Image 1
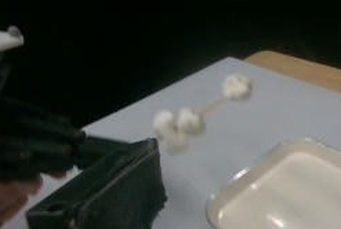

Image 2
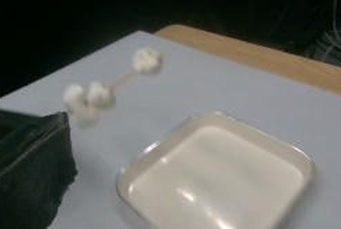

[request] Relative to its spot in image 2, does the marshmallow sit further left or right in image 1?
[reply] Right
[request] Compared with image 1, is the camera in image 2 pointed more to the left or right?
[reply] Right
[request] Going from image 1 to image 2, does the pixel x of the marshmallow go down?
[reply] Yes
